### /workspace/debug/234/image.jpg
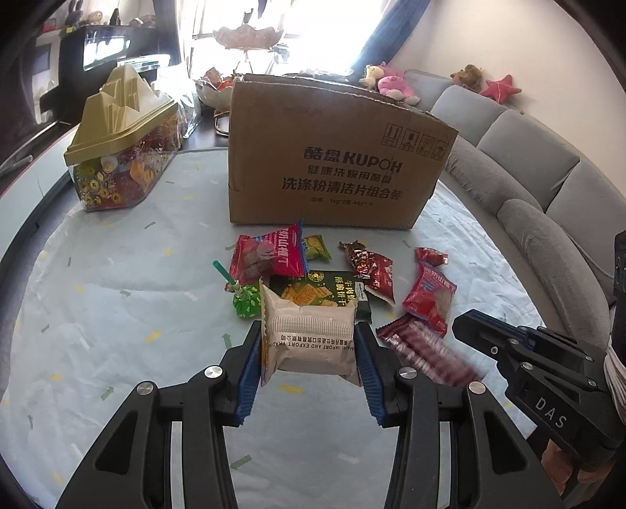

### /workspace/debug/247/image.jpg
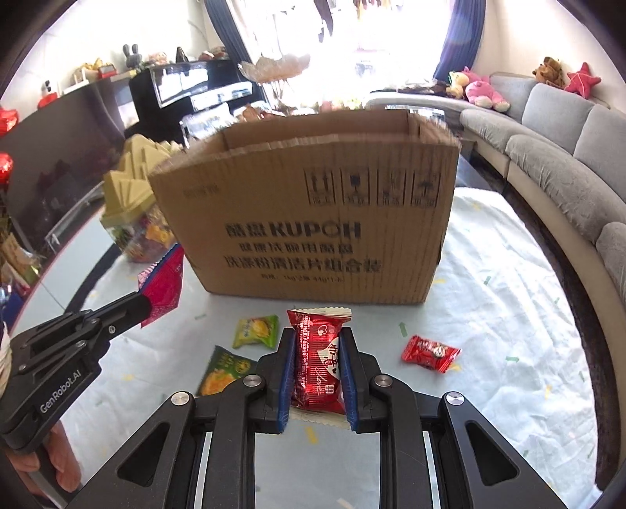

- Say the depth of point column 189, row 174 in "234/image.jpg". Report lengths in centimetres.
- Approx. 31.0 cm.
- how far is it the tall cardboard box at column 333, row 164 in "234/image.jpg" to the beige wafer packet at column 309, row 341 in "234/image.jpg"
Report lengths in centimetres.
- Approx. 17.0 cm.
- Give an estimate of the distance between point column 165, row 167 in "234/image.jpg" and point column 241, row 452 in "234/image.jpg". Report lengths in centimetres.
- Approx. 39.2 cm.
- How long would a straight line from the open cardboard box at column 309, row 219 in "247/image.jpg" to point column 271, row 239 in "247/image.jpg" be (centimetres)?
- Approx. 3.7 cm.
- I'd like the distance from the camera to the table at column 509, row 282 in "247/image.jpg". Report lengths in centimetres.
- Approx. 20.7 cm.
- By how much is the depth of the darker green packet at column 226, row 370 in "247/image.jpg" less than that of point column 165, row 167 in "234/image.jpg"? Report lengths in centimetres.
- 13.5 cm.
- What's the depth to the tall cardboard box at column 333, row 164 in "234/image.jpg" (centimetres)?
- Approx. 21.2 cm.
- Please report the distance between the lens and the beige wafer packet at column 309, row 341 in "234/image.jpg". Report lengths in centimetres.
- Approx. 10.1 cm.
